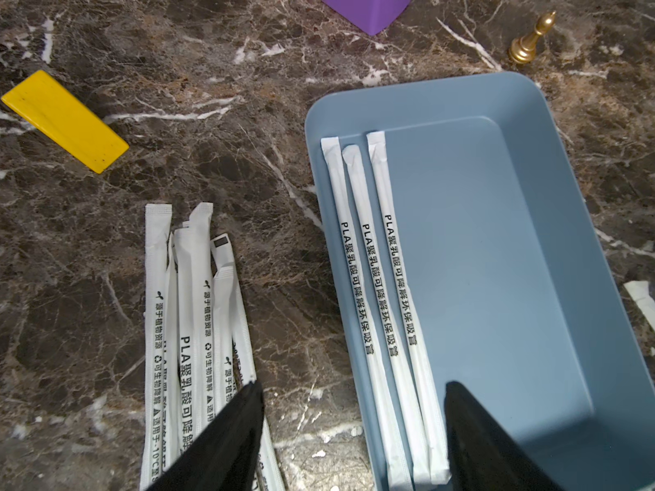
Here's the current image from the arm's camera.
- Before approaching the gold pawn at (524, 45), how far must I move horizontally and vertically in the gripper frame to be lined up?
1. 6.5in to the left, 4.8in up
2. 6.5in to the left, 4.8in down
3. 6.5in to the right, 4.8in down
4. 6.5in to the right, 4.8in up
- 4.
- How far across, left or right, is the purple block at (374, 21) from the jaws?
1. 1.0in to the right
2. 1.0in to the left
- 1.
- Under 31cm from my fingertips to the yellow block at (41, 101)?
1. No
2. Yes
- 2.
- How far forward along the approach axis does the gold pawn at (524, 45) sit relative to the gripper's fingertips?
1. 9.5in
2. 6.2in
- 1.
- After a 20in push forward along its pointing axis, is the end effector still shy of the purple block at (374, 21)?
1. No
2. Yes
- 1.
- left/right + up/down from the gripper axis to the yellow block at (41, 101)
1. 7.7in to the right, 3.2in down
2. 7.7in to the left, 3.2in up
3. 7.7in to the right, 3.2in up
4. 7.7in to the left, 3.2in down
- 2.
